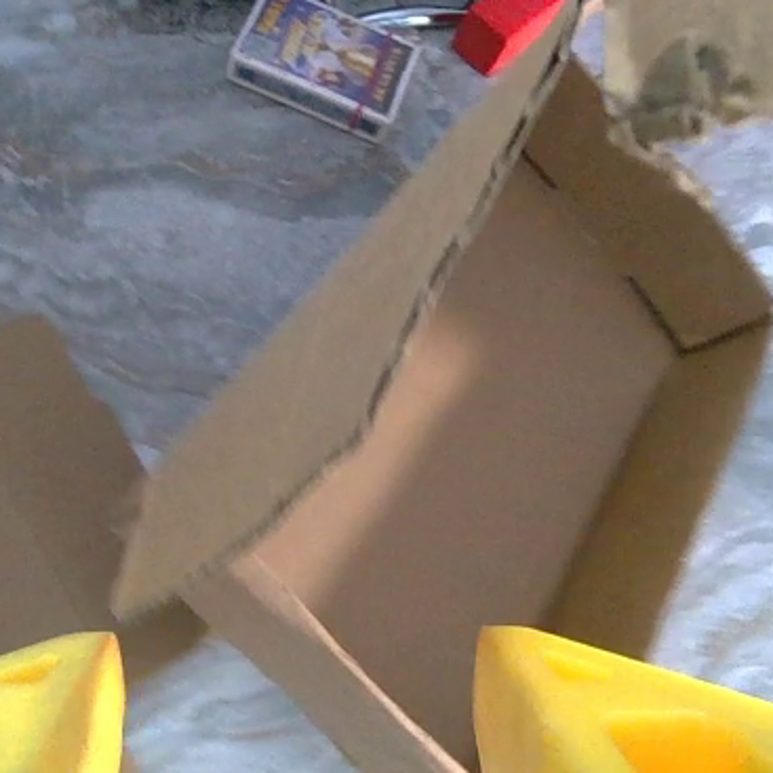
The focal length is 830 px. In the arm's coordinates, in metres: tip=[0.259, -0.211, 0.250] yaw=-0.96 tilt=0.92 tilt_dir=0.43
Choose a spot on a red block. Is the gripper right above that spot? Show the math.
Red block: pixel (514, 15)
Where the gripper would land: (151, 735)
Gap right in the image ≈ 0.169 m
Gap up in the image ≈ 0.359 m
Image right, in the arm's axes = (cos(yaw), sin(yaw)) = (cos(-0.96), sin(-0.96)) = (0.574, -0.819)
Image up, in the arm's axes = (-sin(yaw), cos(yaw)) = (0.819, 0.574)
Move = gap right × image right + gap up × image up = 0.169 × (0.574, -0.819) + 0.359 × (0.819, 0.574) = (0.391, 0.068) m
Goal = tip + move = (0.259, -0.211) + (0.391, 0.068) = (0.650, -0.143) m
Length of the move = √(0.391² + 0.068²) = 0.397 m
Lined up (within 0.02 m)? 0.397 ≥ 0.02, so no
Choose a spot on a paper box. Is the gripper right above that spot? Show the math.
Paper box: pixel (477, 437)
Where the gripper would land: (151, 735)
Gap right in the image ≈ 0.130 m
Gap up in the image ≈ 0.120 m
Image right, in the arm's axes = (cos(yaw), sin(yaw)) = (cos(-0.96), sin(-0.96)) = (0.574, -0.819)
Image up, in the arm's axes = (-sin(yaw), cos(yaw)) = (0.819, 0.574)
Move = gap right × image right + gap up × image up = 0.130 × (0.574, -0.819) + 0.120 × (0.819, 0.574) = (0.173, -0.038) m
Goal = tip + move = (0.259, -0.211) + (0.173, -0.038) = (0.432, -0.249) m
Length of the move = √(0.173² + (-0.038)²) = 0.177 m
Lined up (within 0.02 m)? 0.177 ≥ 0.02, so no
